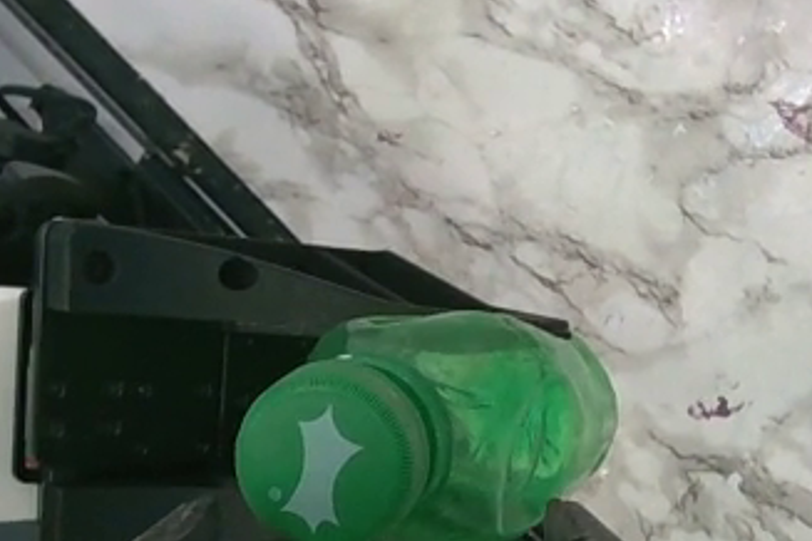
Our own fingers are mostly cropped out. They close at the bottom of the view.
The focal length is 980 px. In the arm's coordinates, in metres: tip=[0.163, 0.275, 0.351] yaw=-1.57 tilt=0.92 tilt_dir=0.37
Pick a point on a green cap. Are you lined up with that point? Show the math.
Green cap: pixel (336, 442)
Going straight down, the gripper lands at: (448, 499)
Error right in the image ≈ -0.008 m
Error up in the image ≈ 0.012 m
Image right, in the arm's axes = (cos(yaw), sin(yaw)) = (cos(-1.57), sin(-1.57)) = (0.001, -1.000)
Image up, in the arm's axes = (-sin(yaw), cos(yaw)) = (1.000, 0.001)
Move = error right * image right + error up * image up = -0.008 * (0.001, -1.000) + 0.012 * (1.000, 0.001) = (0.012, 0.008) m
Target = tip + move = (0.163, 0.275) + (0.012, 0.008) = (0.175, 0.283) m
Length of the move = sqrt(0.012^2 + 0.008^2) = 0.014 m
Lined up (within 0.02 m)? 0.014 < 0.02, so yes
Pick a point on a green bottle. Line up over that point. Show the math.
Green bottle: pixel (428, 435)
Going straight down, the gripper lands at: (448, 499)
Error right in the image ≈ 0.000 m
Error up in the image ≈ 0.012 m
Image right, in the arm's axes = (cos(yaw), sin(yaw)) = (cos(-1.57), sin(-1.57)) = (0.001, -1.000)
Image up, in the arm's axes = (-sin(yaw), cos(yaw)) = (1.000, 0.001)
Move = error right * image right + error up * image up = 0.000 * (0.001, -1.000) + 0.012 * (1.000, 0.001) = (0.012, 0.000) m
Target = tip + move = (0.163, 0.275) + (0.012, 0.000) = (0.175, 0.275) m
Length of the move = sqrt(0.012^2 + 0.000^2) = 0.012 m
Lined up before moving (within 0.02 m)? 0.012 < 0.02, so yes
